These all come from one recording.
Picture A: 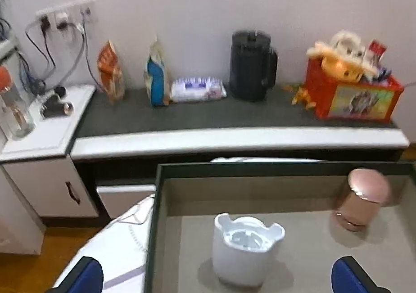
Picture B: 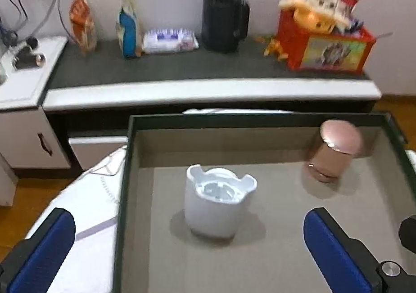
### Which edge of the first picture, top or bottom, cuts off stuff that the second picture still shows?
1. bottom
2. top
1

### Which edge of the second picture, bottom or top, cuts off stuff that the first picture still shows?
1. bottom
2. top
2

